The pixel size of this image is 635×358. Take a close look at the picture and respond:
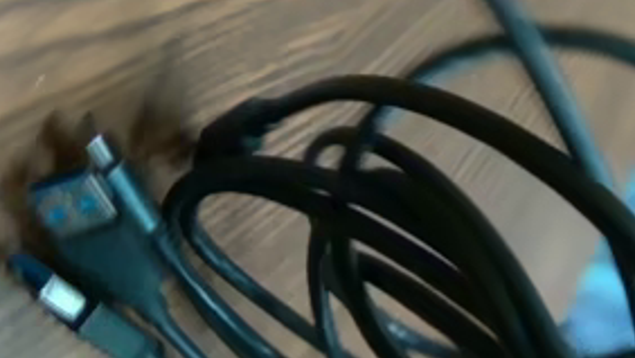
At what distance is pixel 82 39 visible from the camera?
14.1 centimetres

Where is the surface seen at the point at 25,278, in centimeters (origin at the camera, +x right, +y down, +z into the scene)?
(-5.6, 1.9, 14.0)

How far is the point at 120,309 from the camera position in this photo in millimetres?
153

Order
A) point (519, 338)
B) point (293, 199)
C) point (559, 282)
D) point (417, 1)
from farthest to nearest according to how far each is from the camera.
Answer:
point (559, 282)
point (417, 1)
point (293, 199)
point (519, 338)

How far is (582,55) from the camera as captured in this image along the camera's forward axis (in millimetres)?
508

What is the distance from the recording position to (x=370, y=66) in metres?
0.244

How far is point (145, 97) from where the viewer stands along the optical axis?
159 millimetres

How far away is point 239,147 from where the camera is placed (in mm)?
165

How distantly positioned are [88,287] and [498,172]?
0.930ft

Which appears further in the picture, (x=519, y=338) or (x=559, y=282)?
(x=559, y=282)

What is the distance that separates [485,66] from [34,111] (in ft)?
0.821

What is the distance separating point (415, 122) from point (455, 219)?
15.7 centimetres

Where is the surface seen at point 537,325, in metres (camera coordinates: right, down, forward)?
(0.036, 0.024, 0.125)

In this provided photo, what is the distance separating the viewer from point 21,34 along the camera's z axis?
0.128 metres

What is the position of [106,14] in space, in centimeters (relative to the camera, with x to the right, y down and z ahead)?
(-4.3, -3.3, 14.4)

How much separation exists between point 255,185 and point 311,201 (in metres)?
0.013

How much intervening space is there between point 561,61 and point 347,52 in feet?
0.920

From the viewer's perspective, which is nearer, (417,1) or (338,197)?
(338,197)

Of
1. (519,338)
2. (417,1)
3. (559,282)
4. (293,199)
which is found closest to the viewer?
(519,338)

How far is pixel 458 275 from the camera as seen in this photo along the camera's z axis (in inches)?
5.35

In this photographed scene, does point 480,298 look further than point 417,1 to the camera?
No

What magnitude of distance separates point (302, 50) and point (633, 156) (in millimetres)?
699

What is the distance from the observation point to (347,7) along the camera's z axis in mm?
223
